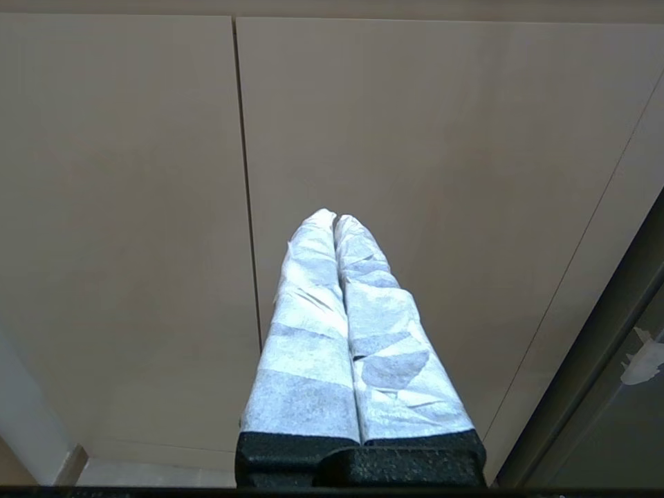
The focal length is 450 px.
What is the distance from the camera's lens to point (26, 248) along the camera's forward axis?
629 mm

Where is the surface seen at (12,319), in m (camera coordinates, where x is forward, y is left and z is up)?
(0.717, 0.541, -0.120)

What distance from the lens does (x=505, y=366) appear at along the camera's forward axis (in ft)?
2.389

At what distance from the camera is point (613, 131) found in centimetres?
48.5

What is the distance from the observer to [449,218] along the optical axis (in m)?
0.560

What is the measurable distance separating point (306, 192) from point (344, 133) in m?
0.089

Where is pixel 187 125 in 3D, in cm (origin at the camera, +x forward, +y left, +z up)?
(50.2, 16.5, 14.0)

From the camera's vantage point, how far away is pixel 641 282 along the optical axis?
1.948 feet

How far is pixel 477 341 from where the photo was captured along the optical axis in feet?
2.278

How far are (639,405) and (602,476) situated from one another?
0.658ft

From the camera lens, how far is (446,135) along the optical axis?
49.6 cm

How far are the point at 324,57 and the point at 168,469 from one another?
3.241 feet

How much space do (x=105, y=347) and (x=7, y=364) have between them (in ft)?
0.608

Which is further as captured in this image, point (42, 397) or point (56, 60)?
point (42, 397)

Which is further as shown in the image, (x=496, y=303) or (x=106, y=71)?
(x=496, y=303)

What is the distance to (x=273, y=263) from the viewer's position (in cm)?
61.8

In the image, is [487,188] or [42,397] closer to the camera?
[487,188]

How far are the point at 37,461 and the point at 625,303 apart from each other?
1061 mm

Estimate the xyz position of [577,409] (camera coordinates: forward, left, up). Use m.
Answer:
(0.720, -0.375, -0.247)

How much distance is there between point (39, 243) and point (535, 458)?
89.6cm

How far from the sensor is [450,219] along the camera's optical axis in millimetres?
562
